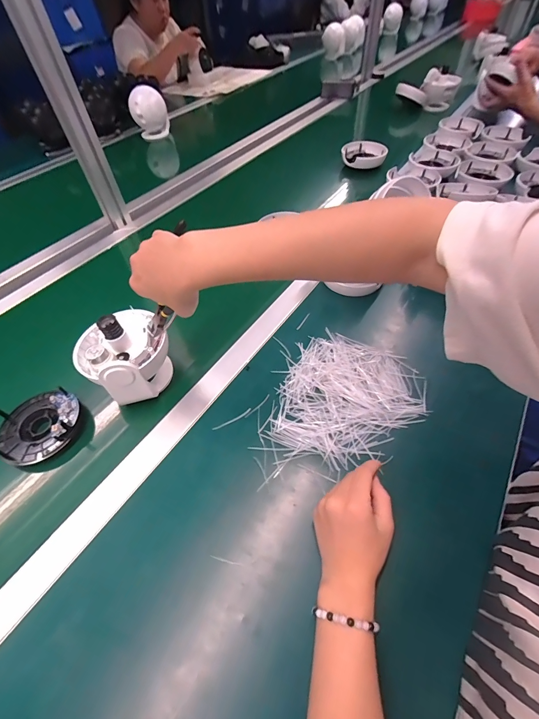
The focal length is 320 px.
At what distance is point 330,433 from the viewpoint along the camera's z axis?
15.56 inches

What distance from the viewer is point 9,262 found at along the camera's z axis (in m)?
1.054

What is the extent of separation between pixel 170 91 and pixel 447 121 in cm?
137.2

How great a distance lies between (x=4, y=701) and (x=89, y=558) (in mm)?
115

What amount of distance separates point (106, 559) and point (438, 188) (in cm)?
89.9

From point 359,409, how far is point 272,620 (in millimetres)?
240

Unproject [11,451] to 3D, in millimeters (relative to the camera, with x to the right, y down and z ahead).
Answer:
(-322, 114, 396)

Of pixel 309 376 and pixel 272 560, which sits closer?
pixel 272 560

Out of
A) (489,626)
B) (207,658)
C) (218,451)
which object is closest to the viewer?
(489,626)

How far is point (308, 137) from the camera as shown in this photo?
1132 mm

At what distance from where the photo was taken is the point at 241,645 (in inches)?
11.09

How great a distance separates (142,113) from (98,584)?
128.1 cm

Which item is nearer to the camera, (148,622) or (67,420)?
(148,622)

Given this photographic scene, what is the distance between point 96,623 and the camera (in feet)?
0.961

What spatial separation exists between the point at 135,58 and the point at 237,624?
2169mm

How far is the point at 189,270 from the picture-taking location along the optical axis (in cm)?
27.4

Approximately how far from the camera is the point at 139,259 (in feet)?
1.017

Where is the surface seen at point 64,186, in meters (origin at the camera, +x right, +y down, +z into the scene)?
(-0.736, -0.621, 1.143)

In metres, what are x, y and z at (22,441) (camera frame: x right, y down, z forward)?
(-0.312, 0.104, 0.401)

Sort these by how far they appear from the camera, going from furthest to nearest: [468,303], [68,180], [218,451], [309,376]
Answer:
[68,180] > [309,376] > [218,451] > [468,303]

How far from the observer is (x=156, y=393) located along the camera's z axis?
1.448 feet

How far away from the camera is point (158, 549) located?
0.320 meters

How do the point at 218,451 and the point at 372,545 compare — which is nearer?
the point at 372,545
